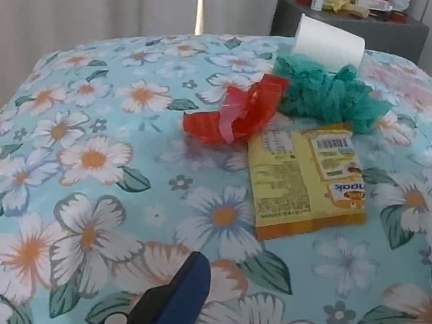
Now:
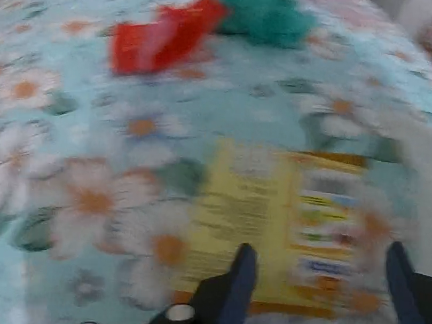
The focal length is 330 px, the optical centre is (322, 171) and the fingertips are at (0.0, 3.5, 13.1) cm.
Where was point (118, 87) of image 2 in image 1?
[193, 169]
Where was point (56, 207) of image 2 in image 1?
[136, 293]
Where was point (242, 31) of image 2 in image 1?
[314, 114]
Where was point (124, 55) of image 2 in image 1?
[198, 136]
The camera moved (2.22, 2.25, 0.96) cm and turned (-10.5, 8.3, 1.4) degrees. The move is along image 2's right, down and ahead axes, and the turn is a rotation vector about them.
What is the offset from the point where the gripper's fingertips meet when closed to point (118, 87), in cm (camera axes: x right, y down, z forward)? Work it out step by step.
Same point in image 1: (193, 169)
Lens distortion: too large to triangulate
Estimated depth ≈ 20.4 cm
Right of the camera ≈ -15.0 cm
Down from the camera ≈ -6.2 cm
From the fingertips = (right, down, depth) - fingertips = (-15.0, -6.2, 20.4) - (0.0, 3.5, 13.1) = (-15.0, -9.7, 7.3) cm
Would the fingertips close on that exact spot? no
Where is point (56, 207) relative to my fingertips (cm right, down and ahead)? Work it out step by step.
Same point in image 1: (136, 293)
Lens distortion: too large to triangulate
Estimated depth ≈ 13.5 cm
Right of the camera ≈ -14.4 cm
Down from the camera ≈ 2.0 cm
From the fingertips = (right, down, depth) - fingertips = (-14.4, 2.0, 13.5) - (0.0, 3.5, 13.1) = (-14.4, -1.5, 0.4) cm
Would the fingertips close on that exact spot? no
